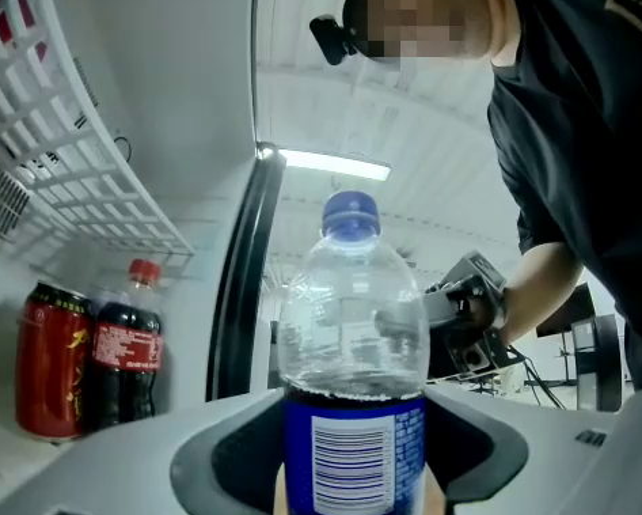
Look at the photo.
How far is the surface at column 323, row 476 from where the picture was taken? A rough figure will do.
It's roughly 6 cm from the lens.

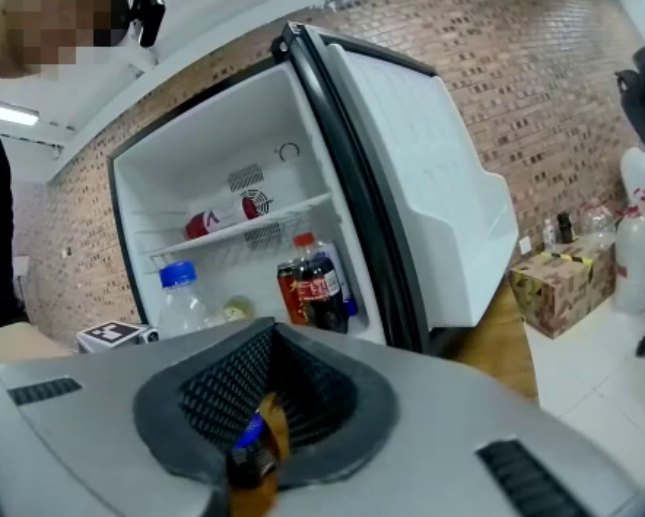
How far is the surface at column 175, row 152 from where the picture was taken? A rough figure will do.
It's roughly 36 cm from the lens.

